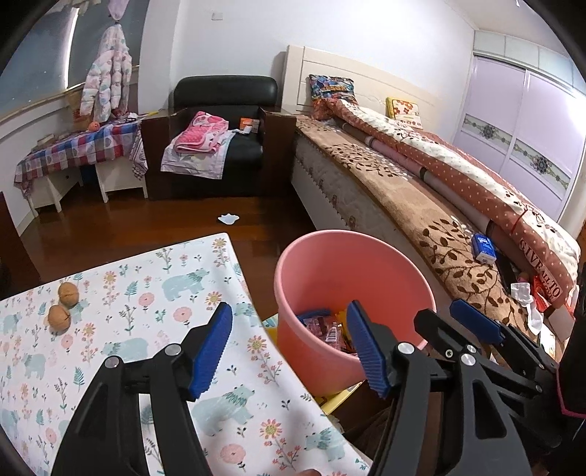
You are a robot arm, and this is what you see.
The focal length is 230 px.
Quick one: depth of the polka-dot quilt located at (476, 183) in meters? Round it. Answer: 0.5 meters
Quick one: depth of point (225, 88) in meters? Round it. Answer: 1.3 meters
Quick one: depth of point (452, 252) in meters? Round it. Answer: 0.4 meters
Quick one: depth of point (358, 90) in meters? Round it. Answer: 1.5 meters
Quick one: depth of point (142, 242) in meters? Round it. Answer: 1.0 meters
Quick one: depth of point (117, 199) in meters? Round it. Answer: 1.2 meters
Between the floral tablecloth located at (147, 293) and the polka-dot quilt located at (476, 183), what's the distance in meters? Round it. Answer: 0.8 meters
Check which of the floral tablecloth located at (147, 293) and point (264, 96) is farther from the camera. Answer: point (264, 96)
